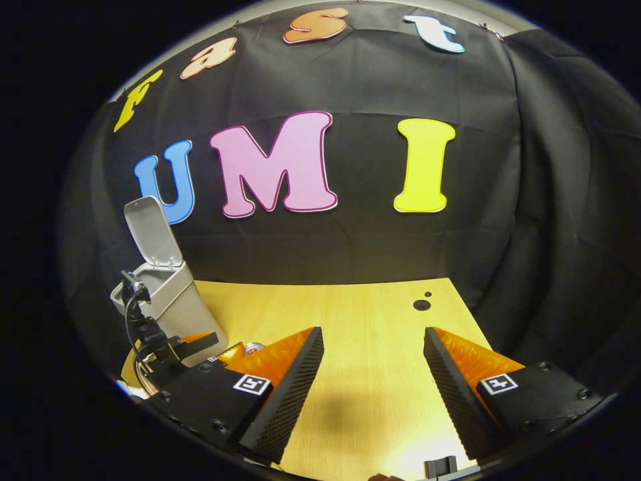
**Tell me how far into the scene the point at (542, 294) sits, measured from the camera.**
The point at (542, 294) sits about 15.3 inches away.

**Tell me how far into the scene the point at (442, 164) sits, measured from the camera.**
The point at (442, 164) sits about 20.0 inches away.

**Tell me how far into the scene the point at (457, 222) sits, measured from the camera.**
The point at (457, 222) sits about 23.0 inches away.

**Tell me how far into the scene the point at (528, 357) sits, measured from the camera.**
The point at (528, 357) sits about 14.6 inches away.

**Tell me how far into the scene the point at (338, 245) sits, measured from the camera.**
The point at (338, 245) sits about 26.3 inches away.

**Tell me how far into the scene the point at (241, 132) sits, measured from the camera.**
The point at (241, 132) sits about 20.5 inches away.

